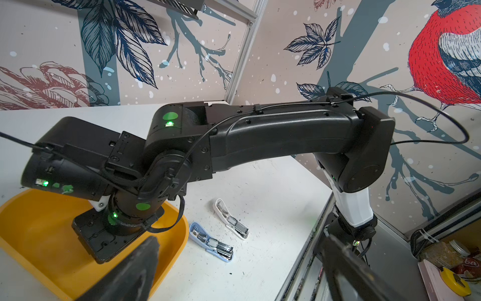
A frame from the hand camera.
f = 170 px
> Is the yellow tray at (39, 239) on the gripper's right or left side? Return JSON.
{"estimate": "left"}
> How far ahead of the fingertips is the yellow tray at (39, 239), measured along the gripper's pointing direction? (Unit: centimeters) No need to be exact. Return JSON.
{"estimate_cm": 12}
